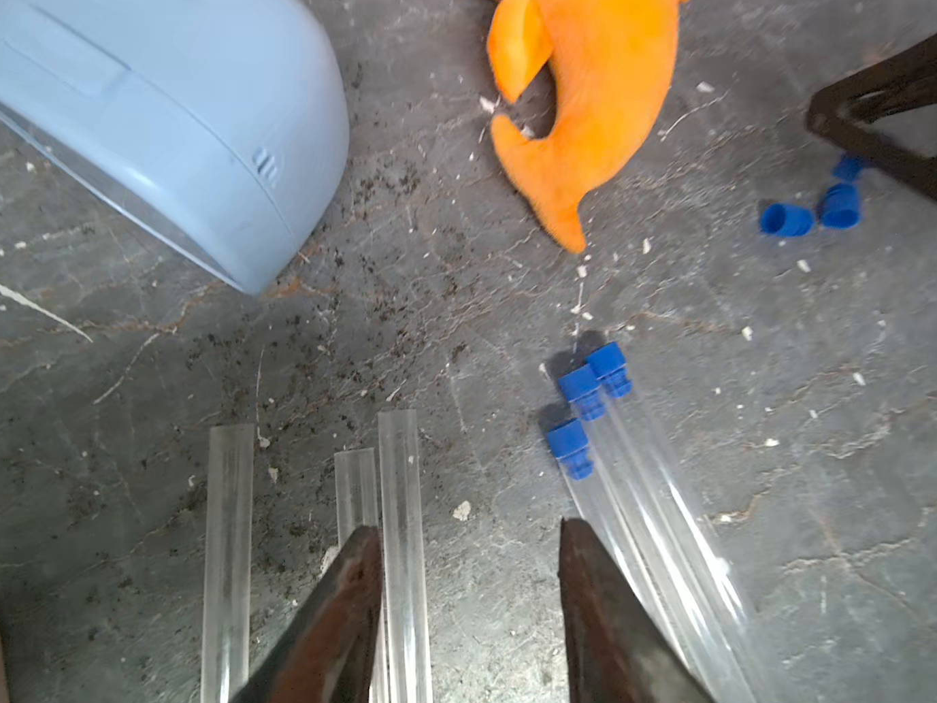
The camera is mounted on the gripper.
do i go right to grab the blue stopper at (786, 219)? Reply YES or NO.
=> YES
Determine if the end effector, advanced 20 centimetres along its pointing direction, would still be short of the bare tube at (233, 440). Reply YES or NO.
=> NO
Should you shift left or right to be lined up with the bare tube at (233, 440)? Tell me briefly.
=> Left, that's it.
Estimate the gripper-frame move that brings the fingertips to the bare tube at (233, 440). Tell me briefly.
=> Shift 9.4 centimetres left, 4.1 centimetres down and 7.4 centimetres forward.
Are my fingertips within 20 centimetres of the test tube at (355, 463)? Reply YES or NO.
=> YES
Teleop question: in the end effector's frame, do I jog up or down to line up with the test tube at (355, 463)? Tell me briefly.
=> It's down in the gripper's frame.
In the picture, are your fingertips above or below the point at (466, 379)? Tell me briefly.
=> The fingertips appear below the point at (466, 379) in the picture.
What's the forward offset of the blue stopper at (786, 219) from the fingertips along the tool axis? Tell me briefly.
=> 15.4 centimetres.
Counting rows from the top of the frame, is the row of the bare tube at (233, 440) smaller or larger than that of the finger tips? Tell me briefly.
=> The row number is smaller for the bare tube at (233, 440).
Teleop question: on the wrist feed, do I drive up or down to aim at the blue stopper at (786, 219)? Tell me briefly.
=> Up.
